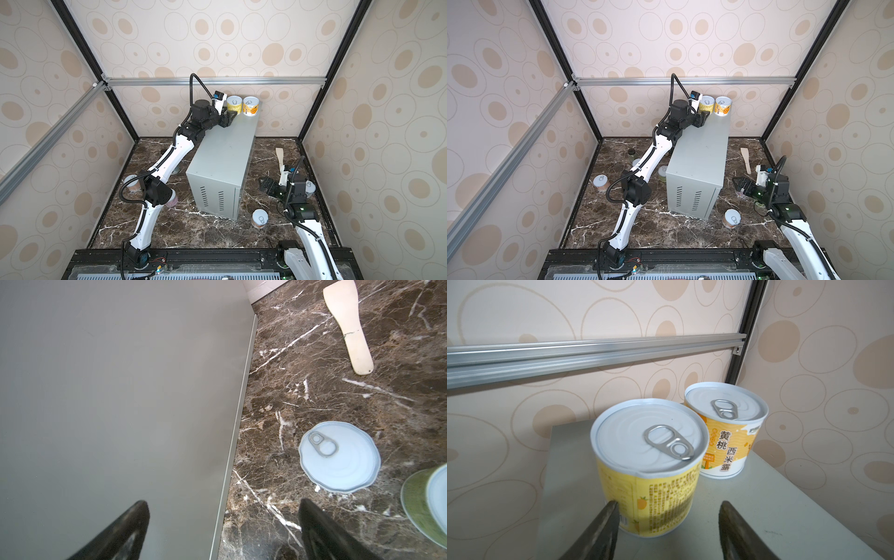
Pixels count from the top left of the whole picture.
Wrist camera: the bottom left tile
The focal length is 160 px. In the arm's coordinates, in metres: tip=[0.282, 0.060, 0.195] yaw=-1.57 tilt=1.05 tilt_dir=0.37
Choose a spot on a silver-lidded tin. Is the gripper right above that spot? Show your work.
Silver-lidded tin: pixel (338, 456)
Going straight down, the gripper lands at: (288, 505)
Gap right in the image ≈ 0.075 m
Gap up in the image ≈ 0.046 m
Image right, in the arm's axes = (cos(yaw), sin(yaw)) = (cos(-1.57), sin(-1.57)) = (0.001, -1.000)
Image up, in the arm's axes = (-sin(yaw), cos(yaw)) = (1.000, 0.001)
Move = gap right × image right + gap up × image up = 0.075 × (0.001, -1.000) + 0.046 × (1.000, 0.001) = (0.046, -0.075) m
Goal = tip + move = (0.282, 0.060) + (0.046, -0.075) = (0.328, -0.015) m
Length of the move = √(0.046² + (-0.075)²) = 0.088 m
Lined up (within 0.02 m)? 0.088 ≥ 0.02, so no
